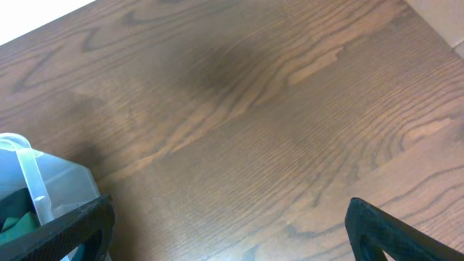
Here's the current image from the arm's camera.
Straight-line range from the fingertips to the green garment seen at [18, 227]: 9.2 in.
